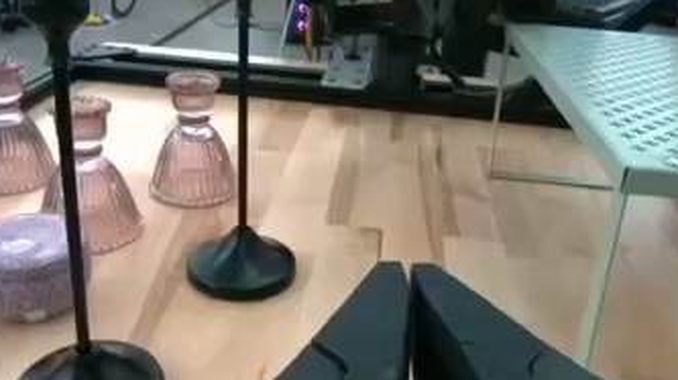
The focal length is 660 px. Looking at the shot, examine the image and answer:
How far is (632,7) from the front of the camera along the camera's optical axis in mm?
838

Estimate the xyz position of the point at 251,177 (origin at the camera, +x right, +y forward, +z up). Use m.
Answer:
(-0.070, 0.536, 0.010)

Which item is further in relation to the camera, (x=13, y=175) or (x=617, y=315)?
(x=13, y=175)

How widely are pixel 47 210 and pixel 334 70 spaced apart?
39.8 centimetres

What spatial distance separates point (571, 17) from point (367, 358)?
82.3 centimetres

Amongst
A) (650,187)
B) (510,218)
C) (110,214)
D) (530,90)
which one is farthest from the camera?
(530,90)

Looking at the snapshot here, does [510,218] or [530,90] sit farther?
[530,90]

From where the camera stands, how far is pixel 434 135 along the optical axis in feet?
2.134

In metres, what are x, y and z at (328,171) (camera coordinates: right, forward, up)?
(-0.008, 0.559, 0.016)

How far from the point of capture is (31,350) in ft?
1.106

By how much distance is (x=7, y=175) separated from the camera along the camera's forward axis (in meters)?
0.477

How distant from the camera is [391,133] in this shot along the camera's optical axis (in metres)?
0.647

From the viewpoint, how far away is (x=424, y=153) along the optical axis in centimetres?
61.2

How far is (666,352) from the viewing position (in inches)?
14.74

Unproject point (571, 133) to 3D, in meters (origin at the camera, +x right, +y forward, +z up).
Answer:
(0.244, 0.686, 0.060)

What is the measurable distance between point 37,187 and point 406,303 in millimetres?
461

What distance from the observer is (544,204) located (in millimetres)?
536

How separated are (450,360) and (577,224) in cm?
46.1

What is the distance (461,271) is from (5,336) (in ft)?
0.891

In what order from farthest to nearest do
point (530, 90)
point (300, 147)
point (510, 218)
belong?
point (530, 90), point (300, 147), point (510, 218)

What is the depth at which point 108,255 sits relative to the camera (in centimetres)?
42.3

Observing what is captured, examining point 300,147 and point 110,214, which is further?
point 300,147

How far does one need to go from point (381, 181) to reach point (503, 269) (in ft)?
0.471
